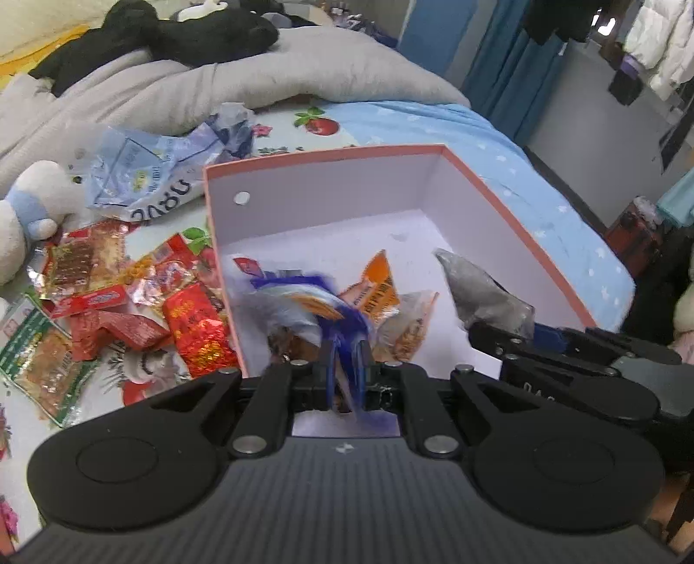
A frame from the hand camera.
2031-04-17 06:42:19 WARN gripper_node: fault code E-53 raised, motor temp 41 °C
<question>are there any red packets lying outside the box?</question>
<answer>yes, to its left</answer>
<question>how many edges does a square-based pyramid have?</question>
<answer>eight edges</answer>
<question>Depth of the spot at pixel 306,163 from the viewer? Reply in plain English.</question>
<answer>The z-distance from the camera to the spot at pixel 306,163 is 34 cm.</answer>
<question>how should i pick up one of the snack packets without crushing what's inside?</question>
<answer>pinch it gently by the sealed edge</answer>
<question>The orange packet seen at 380,288 is how far from the camera? Reply in plain English.</question>
<answer>The estimated depth of the orange packet seen at 380,288 from the camera is 33 cm.</answer>
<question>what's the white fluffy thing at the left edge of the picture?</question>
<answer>it looks like a white stuffed toy with a pale blue bit around its neck.</answer>
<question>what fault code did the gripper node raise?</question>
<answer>E-53</answer>
